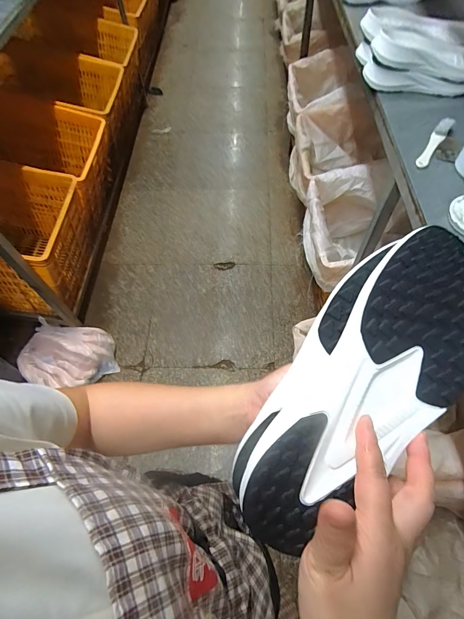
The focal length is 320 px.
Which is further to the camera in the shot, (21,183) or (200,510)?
(21,183)

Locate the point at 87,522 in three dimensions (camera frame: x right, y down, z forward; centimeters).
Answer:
(-8.2, 12.3, 17.0)

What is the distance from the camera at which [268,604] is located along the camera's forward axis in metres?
0.344

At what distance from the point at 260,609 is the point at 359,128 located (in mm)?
1878

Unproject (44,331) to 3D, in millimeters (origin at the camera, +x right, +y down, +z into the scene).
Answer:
(-856, 119, 1469)

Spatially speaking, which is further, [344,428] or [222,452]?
[222,452]

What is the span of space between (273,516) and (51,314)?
168.5 centimetres

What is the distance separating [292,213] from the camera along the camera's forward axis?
199.9 centimetres

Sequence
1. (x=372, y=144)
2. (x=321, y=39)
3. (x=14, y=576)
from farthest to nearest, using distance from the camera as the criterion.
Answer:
(x=321, y=39)
(x=372, y=144)
(x=14, y=576)

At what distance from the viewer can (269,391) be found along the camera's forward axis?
0.973 ft

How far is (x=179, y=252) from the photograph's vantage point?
1890 millimetres

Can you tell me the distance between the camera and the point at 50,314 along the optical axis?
5.285ft

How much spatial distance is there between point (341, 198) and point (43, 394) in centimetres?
134.2

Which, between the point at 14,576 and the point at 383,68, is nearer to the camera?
the point at 14,576

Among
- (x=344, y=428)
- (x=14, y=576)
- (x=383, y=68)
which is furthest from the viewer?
(x=383, y=68)

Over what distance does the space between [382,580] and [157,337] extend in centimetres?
159.1

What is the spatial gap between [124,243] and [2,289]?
29.00 inches

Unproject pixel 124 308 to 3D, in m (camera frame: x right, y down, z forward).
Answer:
(-0.587, 0.016, 1.769)

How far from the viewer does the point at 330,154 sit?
1.596 meters

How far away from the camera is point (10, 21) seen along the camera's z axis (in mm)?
1277

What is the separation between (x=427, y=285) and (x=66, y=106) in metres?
2.137

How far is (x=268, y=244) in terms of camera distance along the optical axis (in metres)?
1.916

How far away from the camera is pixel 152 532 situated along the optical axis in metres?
0.195
